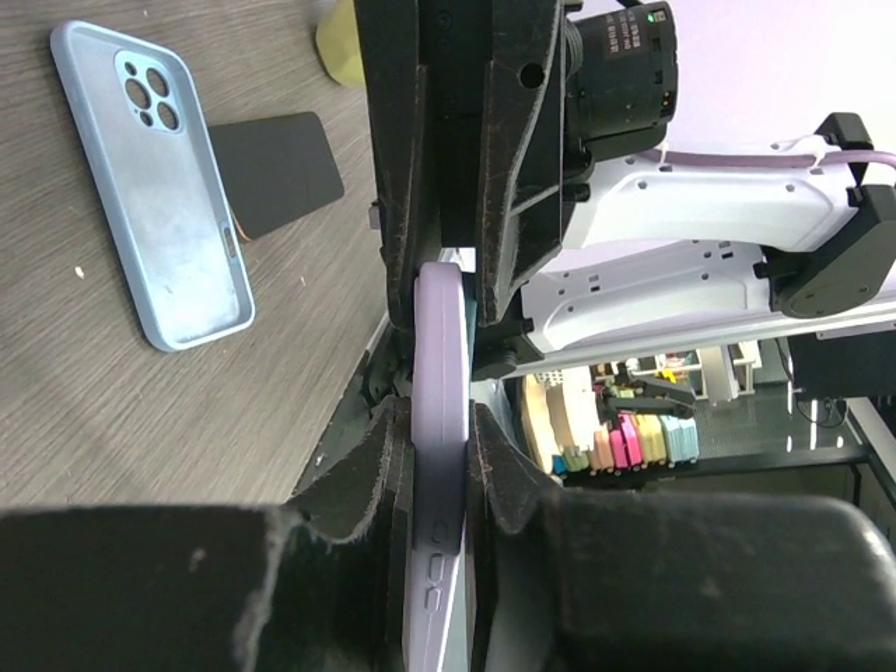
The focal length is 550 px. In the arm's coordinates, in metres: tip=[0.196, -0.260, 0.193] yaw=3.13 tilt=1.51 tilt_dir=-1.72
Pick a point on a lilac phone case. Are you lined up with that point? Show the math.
Lilac phone case: pixel (436, 548)
Spot straight below the gripper: (0, 481)
Error right in the image ≈ -0.019 m (as if seen from straight overhead; perspective puts the point's pixel right of the landing spot)
Error up in the image ≈ -0.040 m
Image right, in the arm's axes = (cos(yaw), sin(yaw)) = (cos(3.13), sin(3.13)) = (-1.000, 0.012)
Image up, in the arm's axes = (-sin(yaw), cos(yaw)) = (-0.012, -1.000)
Move = error right × image right + error up × image up = -0.019 × (-1.000, 0.012) + (-0.040) × (-0.012, -1.000) = (0.019, 0.040) m
Target = tip + move = (0.196, -0.260) + (0.019, 0.040) = (0.215, -0.220) m
Length of the move = √(0.019² + 0.040²) = 0.044 m
Lined up (within 0.02 m)? 0.044 ≥ 0.02, so no
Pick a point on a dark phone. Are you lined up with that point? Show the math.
Dark phone: pixel (282, 167)
Spot straight below the gripper: (0, 481)
Error right in the image ≈ 0.093 m
Error up in the image ≈ 0.264 m
Image right, in the arm's axes = (cos(yaw), sin(yaw)) = (cos(3.13), sin(3.13)) = (-1.000, 0.012)
Image up, in the arm's axes = (-sin(yaw), cos(yaw)) = (-0.012, -1.000)
Move = error right × image right + error up × image up = 0.093 × (-1.000, 0.012) + 0.264 × (-0.012, -1.000) = (-0.096, -0.263) m
Target = tip + move = (0.196, -0.260) + (-0.096, -0.263) = (0.100, -0.523) m
Length of the move = √((-0.096)² + (-0.263)²) = 0.280 m
Lined up (within 0.02 m)? 0.280 ≥ 0.02, so no
